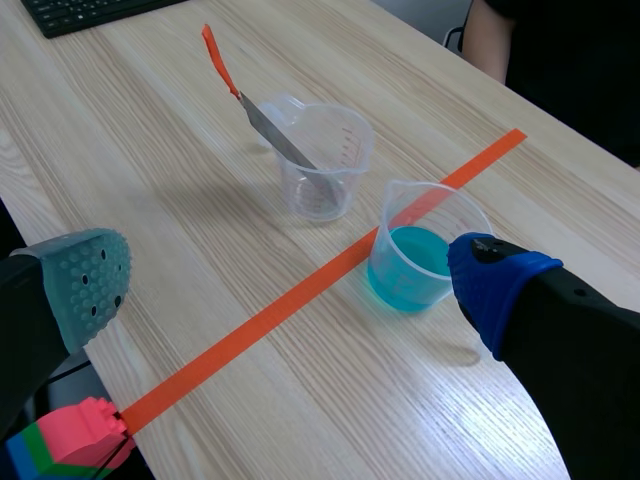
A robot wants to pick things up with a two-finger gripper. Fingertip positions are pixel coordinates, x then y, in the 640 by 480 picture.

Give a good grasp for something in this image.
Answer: [[198, 67], [303, 82]]

